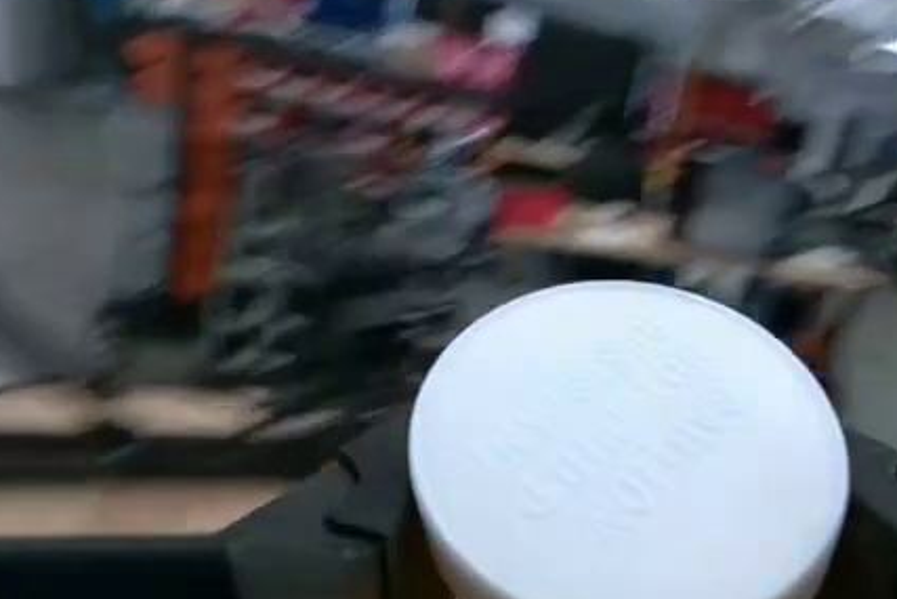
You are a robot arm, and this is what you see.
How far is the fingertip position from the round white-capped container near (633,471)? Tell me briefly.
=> Estimated at 4.0 centimeters.
